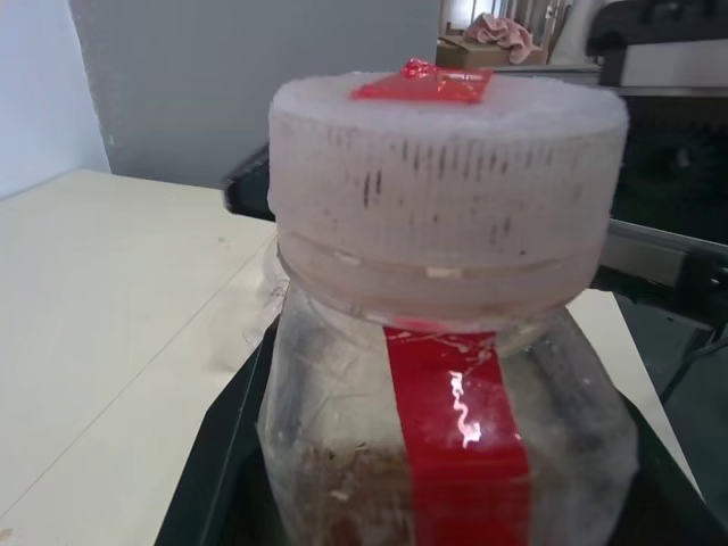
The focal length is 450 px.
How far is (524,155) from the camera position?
0.209 ft

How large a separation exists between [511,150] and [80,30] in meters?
0.860

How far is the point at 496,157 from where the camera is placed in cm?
6.4

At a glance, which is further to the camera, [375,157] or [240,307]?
[240,307]

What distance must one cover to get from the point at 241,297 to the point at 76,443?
0.604 ft

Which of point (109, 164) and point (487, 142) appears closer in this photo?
point (487, 142)

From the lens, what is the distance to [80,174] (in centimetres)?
67.9

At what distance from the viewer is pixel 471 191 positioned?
65 mm

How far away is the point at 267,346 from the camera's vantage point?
73 millimetres

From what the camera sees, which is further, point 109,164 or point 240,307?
point 109,164

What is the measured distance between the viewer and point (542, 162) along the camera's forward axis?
0.065 meters

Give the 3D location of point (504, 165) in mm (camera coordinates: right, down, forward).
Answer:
(20, -16, 64)

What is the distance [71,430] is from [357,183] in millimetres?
313

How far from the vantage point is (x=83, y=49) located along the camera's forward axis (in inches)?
27.64

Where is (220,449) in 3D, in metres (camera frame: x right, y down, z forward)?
(-0.020, 0.025, 0.062)

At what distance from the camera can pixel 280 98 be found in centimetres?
7.2

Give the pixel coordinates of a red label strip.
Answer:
(456, 428)

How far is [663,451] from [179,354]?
0.350 metres
